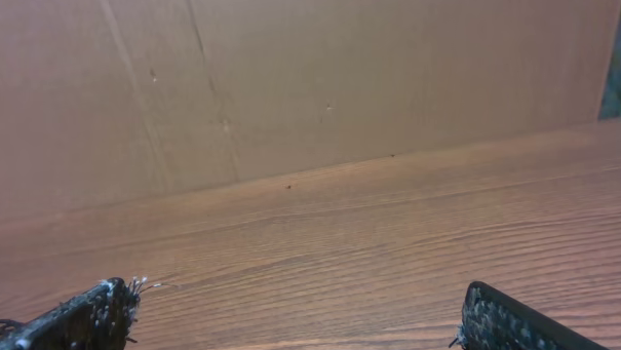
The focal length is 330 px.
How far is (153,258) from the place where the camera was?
465 millimetres

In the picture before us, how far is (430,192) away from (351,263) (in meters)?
0.181

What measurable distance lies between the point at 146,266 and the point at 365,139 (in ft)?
1.362

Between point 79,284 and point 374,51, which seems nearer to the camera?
point 79,284

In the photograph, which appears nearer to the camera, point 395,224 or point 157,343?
point 157,343

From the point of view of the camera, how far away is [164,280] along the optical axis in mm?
414

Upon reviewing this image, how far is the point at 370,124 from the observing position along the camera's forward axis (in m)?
0.608

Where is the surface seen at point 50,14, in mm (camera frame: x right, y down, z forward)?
(-430, -265, 536)

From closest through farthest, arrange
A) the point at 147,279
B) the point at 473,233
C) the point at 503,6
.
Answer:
1. the point at 473,233
2. the point at 147,279
3. the point at 503,6

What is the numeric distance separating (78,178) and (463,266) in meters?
0.701

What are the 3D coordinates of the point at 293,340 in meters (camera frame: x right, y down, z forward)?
(-0.016, 0.150, 0.302)

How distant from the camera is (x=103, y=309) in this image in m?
0.078

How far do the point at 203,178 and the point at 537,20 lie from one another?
638mm

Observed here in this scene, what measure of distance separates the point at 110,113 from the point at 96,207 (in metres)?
0.206

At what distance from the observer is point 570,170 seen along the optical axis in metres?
0.465

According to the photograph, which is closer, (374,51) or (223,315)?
(223,315)

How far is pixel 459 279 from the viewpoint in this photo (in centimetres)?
32.9

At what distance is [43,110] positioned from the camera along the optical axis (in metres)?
0.599

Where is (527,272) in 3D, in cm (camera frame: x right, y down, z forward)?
(20.8, 9.3, 32.1)

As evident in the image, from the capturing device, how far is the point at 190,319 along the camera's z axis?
347mm

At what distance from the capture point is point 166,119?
60.5 centimetres

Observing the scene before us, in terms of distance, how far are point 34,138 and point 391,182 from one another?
66.9cm

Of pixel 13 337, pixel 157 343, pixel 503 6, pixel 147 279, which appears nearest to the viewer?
pixel 13 337
